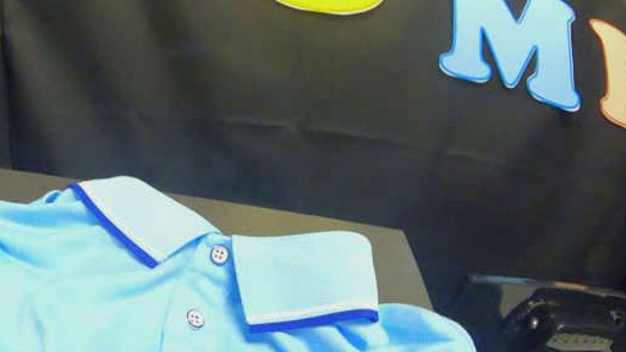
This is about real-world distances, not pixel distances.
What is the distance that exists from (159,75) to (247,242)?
2.062ft

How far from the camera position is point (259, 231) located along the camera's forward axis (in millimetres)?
277

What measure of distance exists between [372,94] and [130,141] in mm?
496

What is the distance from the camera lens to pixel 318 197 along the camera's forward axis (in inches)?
33.12

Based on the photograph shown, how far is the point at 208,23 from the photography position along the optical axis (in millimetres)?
710

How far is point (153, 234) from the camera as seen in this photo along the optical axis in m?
0.199

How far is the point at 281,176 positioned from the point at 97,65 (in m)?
0.443

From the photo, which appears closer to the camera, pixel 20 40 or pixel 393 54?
pixel 20 40

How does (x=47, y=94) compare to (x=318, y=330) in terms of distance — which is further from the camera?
(x=47, y=94)

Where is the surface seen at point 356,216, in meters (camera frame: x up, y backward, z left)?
(-0.095, -0.857, -0.095)

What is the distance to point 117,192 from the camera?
0.225 m

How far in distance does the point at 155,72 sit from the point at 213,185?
28.8 cm

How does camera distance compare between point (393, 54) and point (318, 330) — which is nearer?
point (318, 330)

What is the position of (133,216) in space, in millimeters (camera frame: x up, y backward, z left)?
(-26, -208, 100)

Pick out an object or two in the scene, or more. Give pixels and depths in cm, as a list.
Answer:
- light blue polo shirt [84,351]: 12.6 cm
- dark table [391,260]: 27.7 cm
- collar [231,247]: 20.1 cm

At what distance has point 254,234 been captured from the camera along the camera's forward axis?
10.71 inches

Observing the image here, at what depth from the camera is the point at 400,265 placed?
274 millimetres

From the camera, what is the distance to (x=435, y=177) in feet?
2.732
